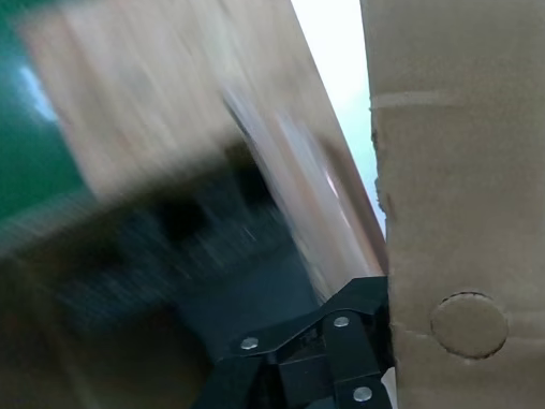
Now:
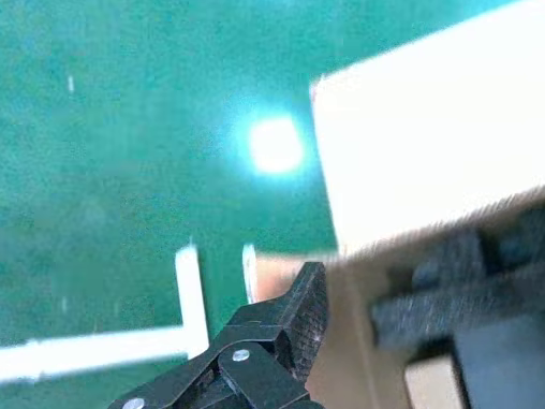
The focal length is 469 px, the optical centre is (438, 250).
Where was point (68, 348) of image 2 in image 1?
out of view
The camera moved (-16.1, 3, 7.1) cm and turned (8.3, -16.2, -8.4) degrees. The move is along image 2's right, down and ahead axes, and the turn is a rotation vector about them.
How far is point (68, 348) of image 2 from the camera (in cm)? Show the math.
Match in image 1: out of view, so can't triangulate
Estimated depth: about 96.9 cm
